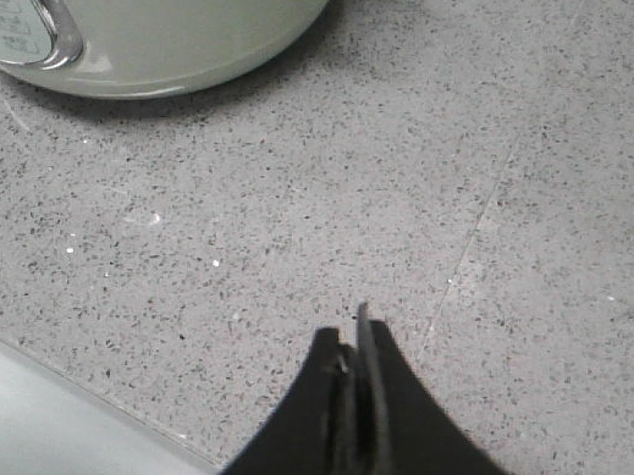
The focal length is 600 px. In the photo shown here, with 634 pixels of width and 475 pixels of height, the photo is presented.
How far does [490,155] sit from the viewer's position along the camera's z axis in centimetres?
33.2

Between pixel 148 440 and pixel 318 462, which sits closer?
pixel 318 462

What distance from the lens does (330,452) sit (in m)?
0.08

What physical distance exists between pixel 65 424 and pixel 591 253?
260 mm

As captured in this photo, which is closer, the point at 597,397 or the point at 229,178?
the point at 597,397

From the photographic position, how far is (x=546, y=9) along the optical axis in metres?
0.38

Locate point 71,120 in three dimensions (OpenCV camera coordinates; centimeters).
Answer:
(-13.9, -6.7, 34.7)

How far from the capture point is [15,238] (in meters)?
0.31

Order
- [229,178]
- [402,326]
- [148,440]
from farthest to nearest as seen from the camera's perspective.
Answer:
[229,178], [402,326], [148,440]

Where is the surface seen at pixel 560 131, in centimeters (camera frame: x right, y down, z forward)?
(13.9, -6.1, 33.9)

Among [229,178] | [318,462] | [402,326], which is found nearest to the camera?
[318,462]

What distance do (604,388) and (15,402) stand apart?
0.26 metres

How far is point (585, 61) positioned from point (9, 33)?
0.32 m

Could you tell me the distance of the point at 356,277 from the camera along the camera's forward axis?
0.30 meters

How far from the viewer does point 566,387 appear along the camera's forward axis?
274 mm

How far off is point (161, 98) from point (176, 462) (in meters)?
0.20

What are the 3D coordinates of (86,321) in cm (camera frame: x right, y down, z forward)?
(-10.9, 3.9, 29.3)

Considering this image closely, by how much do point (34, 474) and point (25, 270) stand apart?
9.6 centimetres

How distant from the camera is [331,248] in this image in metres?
0.31

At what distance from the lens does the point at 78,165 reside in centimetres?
33.3

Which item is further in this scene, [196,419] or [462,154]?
[462,154]

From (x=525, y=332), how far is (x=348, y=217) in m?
0.10

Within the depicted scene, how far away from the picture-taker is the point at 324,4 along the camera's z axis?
0.35m
